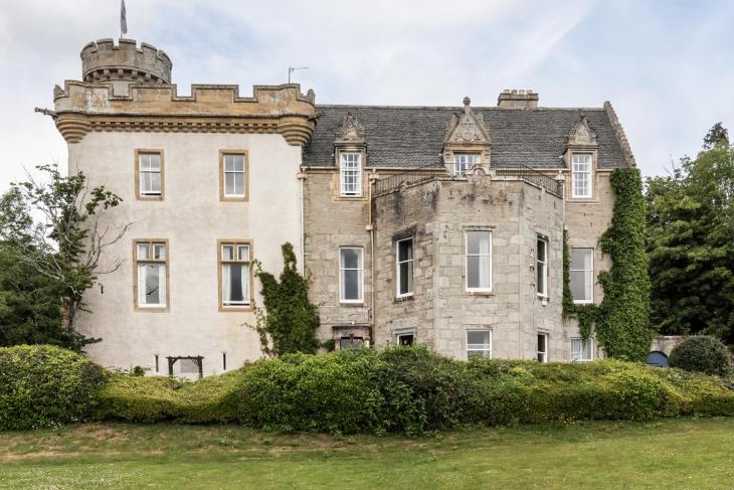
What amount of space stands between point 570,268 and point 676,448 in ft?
49.3

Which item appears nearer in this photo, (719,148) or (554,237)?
(554,237)

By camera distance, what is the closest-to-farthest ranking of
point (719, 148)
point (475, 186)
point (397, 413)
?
1. point (397, 413)
2. point (475, 186)
3. point (719, 148)

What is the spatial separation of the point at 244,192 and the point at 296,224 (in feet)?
7.68

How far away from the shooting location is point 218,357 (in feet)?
107

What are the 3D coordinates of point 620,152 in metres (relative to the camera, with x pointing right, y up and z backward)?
(10.47, 3.82, -36.44)

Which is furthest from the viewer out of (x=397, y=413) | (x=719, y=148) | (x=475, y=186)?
(x=719, y=148)

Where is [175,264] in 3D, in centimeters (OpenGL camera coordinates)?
(-716, -71, -3292)

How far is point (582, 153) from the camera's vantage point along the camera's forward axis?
117ft

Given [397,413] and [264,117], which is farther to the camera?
[264,117]

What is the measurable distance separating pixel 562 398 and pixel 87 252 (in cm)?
1819

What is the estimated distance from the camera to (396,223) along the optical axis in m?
32.5

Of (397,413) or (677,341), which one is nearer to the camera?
(397,413)

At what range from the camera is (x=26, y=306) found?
30547mm

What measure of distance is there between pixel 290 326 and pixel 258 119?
798cm

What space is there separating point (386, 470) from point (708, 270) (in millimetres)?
36863

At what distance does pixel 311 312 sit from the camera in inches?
1301

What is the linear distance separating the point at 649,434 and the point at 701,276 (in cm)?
2976

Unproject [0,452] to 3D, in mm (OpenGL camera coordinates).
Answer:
(-9084, -5127, -21965)

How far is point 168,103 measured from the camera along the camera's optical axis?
33.4 m

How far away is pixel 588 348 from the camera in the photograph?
34349 mm

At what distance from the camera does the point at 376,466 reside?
2000 cm

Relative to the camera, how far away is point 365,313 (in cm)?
3345
